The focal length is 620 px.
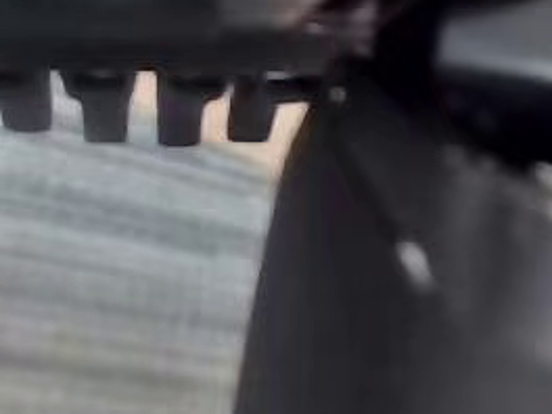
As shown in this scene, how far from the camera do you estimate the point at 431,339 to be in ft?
0.16

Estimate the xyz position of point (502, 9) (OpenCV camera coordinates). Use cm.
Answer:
(1.9, -1.7, 5.6)

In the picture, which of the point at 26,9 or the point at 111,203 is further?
the point at 111,203

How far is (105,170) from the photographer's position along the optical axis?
59.7 cm

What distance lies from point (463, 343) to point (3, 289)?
21.35 inches

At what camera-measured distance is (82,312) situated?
0.56 meters

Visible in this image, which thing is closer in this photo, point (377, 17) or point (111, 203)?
point (377, 17)

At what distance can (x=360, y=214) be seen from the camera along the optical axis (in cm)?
5.3

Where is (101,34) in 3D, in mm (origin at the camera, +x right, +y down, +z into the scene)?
(-17, -17, 57)

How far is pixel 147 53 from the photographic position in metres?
0.06

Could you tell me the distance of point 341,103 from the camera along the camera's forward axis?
57mm

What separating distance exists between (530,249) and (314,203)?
0.060 ft

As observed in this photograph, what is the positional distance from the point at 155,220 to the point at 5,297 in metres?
0.16

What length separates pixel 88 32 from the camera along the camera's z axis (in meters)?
0.06

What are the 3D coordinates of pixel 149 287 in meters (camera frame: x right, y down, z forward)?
(-0.123, 0.079, 0.603)

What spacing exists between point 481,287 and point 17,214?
55.4 cm

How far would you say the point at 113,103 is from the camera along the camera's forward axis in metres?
0.12

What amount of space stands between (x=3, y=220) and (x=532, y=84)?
1.792ft

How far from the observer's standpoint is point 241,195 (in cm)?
68.3

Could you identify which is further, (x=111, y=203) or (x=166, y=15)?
(x=111, y=203)
